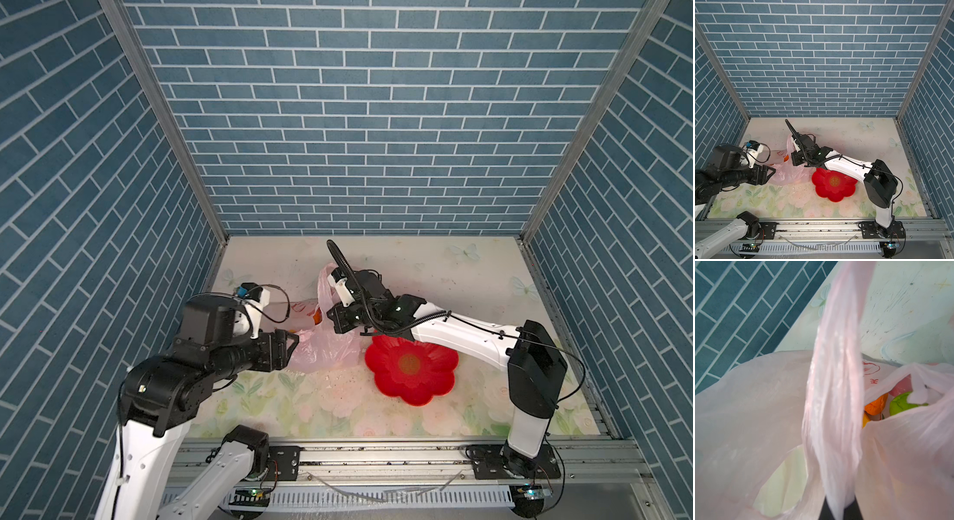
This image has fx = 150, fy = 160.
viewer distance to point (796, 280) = 0.462 metres
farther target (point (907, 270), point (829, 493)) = point (907, 270)
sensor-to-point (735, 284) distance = 0.380 metres
